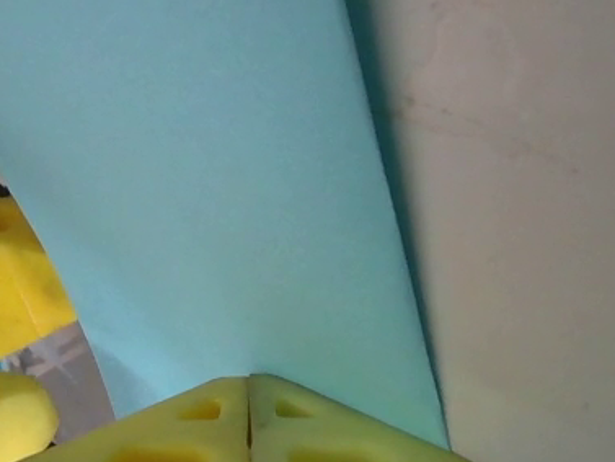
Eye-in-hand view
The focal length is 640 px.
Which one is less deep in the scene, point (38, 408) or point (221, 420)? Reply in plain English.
Point (221, 420) is in front.
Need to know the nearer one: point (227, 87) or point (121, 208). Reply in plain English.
Looks like point (227, 87).
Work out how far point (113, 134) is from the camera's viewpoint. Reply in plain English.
Somewhere near 89 mm.
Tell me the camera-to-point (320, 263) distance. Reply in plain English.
I'd estimate 74 mm.
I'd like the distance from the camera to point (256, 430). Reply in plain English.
I'd estimate 76 mm.
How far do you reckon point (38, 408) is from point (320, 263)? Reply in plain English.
Somewhere around 71 mm.
